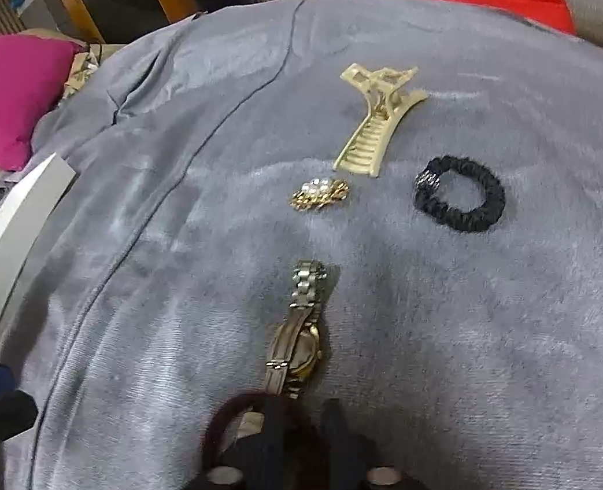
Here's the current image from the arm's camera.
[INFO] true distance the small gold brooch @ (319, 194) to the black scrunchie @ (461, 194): 8.2 cm
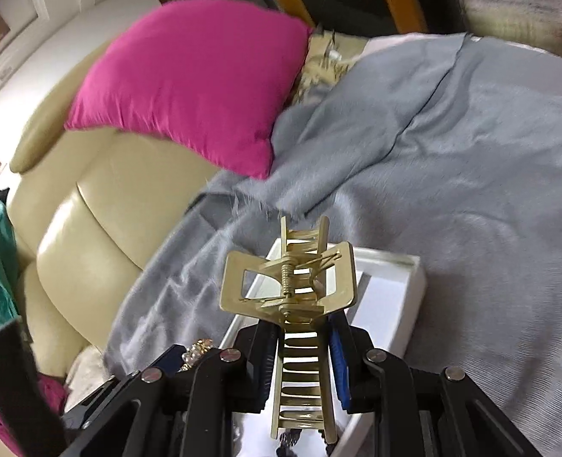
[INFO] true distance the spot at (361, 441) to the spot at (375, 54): 48.7 cm
